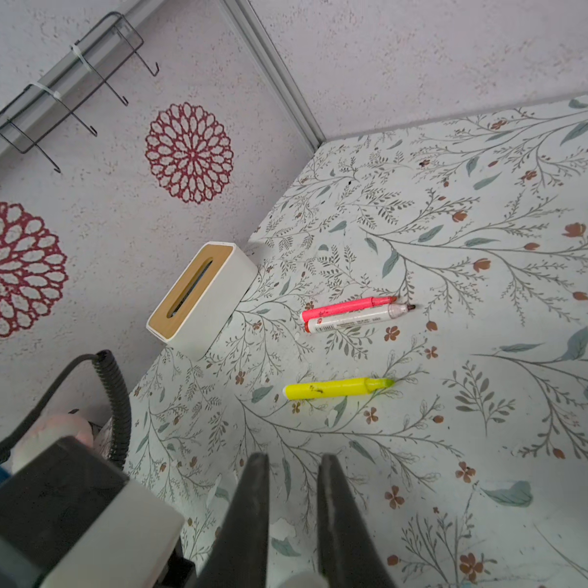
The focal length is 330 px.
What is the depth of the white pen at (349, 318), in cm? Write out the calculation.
Physical span ~ 12.5 cm
Edges: (305, 326), (415, 307)
Span in pixels = sqrt((415 - 305)**2 + (326 - 307)**2) = 112 px
Distance from the camera = focal length * physical span / span in pixels = 330 * 12.5 / 112 = 36.8 cm
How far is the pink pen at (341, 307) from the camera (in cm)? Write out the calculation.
Physical span ~ 11.4 cm
Edges: (301, 317), (394, 296)
Span in pixels = sqrt((394 - 301)**2 + (317 - 296)**2) = 95 px
Distance from the camera = focal length * physical span / span in pixels = 330 * 11.4 / 95 = 39.6 cm
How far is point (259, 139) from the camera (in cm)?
71.0
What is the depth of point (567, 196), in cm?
30.5
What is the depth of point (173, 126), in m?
0.608
